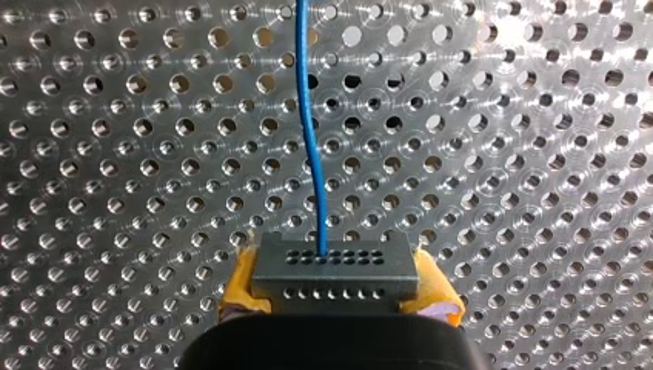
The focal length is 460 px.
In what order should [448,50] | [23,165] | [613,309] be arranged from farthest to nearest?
1. [613,309]
2. [23,165]
3. [448,50]

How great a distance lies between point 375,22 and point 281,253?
12.8cm

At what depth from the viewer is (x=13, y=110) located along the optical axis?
0.220 m

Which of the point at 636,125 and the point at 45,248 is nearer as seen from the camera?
the point at 636,125

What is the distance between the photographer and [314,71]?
0.700 feet

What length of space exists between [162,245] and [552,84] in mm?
209

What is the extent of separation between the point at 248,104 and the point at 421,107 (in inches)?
3.23

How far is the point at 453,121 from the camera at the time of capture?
8.72 inches

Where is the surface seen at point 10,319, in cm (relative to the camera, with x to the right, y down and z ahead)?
(-18.1, 6.9, 26.4)

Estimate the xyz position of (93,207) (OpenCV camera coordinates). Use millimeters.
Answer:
(-120, 5, 238)

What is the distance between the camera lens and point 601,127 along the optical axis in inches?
8.82

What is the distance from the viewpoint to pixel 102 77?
21.5 cm

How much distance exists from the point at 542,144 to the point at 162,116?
0.603 feet

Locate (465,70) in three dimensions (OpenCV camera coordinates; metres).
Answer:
(0.063, -0.058, 0.213)

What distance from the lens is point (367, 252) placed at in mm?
122

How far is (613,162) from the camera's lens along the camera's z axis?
22.9 cm

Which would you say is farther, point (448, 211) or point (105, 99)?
point (448, 211)

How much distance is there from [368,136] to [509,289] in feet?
0.385

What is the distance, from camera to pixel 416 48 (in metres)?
0.209

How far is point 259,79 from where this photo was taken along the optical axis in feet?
0.708

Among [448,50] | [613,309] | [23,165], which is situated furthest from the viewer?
[613,309]

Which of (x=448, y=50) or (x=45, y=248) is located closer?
(x=448, y=50)

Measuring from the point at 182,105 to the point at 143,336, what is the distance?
138mm
